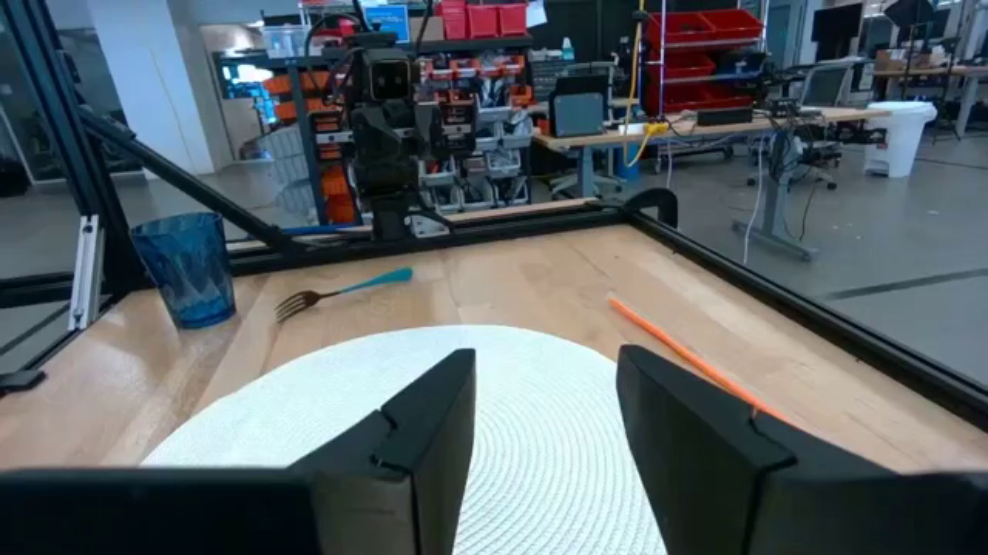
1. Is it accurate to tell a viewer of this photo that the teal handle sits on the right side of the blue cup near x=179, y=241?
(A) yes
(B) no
(A) yes
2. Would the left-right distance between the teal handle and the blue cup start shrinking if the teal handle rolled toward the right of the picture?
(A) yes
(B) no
(B) no
